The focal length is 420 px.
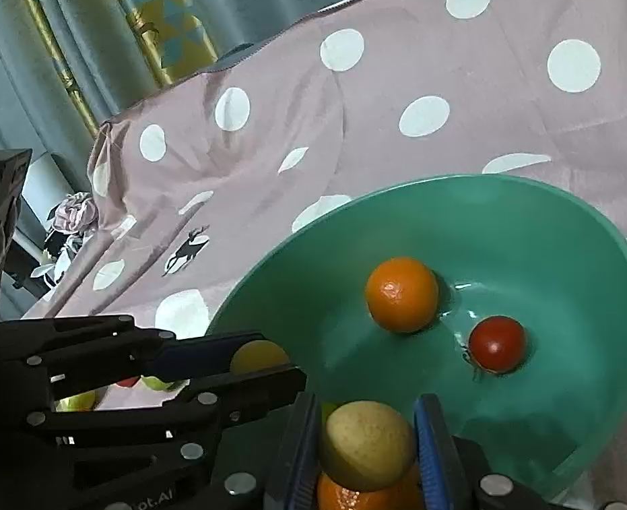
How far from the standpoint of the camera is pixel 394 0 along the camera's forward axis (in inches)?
20.95

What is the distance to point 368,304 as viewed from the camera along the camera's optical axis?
0.25 m

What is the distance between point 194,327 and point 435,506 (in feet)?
1.03

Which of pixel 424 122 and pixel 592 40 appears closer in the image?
pixel 592 40

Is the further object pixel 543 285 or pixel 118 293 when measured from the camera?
pixel 118 293

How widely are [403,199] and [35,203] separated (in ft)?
4.55

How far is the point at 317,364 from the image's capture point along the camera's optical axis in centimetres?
25.3

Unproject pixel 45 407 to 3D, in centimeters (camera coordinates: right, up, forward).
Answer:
(-9.2, -4.7, 11.0)

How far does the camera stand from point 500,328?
7.52 inches

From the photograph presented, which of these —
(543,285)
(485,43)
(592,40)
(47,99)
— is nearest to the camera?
(543,285)

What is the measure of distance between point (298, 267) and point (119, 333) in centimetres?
11.7

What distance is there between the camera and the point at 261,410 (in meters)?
0.15

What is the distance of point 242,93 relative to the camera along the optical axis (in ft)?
2.09

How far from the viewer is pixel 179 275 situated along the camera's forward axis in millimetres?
478

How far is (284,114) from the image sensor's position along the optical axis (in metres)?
0.62

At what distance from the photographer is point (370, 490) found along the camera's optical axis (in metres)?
0.10

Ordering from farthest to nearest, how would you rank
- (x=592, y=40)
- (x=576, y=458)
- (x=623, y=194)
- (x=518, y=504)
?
(x=592, y=40) > (x=623, y=194) > (x=576, y=458) > (x=518, y=504)

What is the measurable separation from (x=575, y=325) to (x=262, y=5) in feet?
3.45

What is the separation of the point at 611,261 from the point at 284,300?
0.595 feet

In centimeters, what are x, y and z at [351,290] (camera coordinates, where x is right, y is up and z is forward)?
(2.5, -2.3, 26.9)

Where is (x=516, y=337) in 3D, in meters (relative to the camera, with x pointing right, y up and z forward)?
(0.101, -0.040, 0.185)

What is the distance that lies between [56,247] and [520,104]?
3.249 ft

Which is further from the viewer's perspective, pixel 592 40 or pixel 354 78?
pixel 354 78
